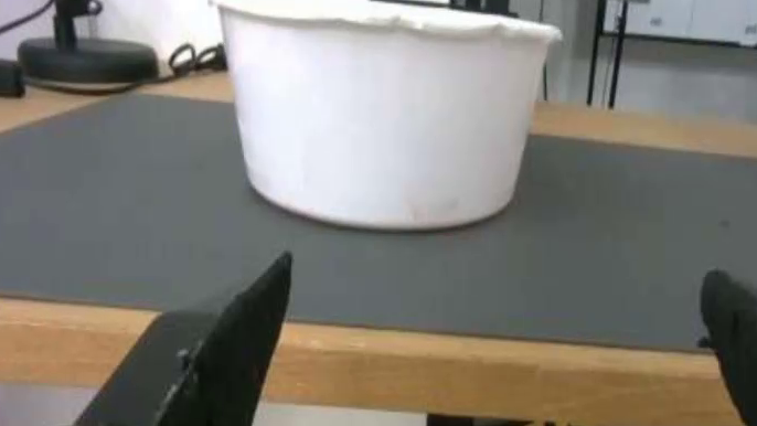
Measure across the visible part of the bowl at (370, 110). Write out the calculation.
True size ≈ 18.8 cm
Opposite edges: (234, 96), (531, 127)
Size in pixels = sqrt((531 - 234)^2 + (127 - 96)^2) = 299 px
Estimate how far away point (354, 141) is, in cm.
29.8
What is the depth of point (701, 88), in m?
2.967
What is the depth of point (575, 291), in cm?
28.8
